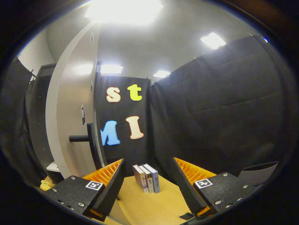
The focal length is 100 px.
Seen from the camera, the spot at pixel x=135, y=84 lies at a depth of 144.8 cm.
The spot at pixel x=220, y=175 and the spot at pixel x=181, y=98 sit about 98.5 cm from each other.
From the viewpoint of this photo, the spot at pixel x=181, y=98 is 98.6 cm away.
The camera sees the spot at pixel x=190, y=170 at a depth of 9.7 cm.
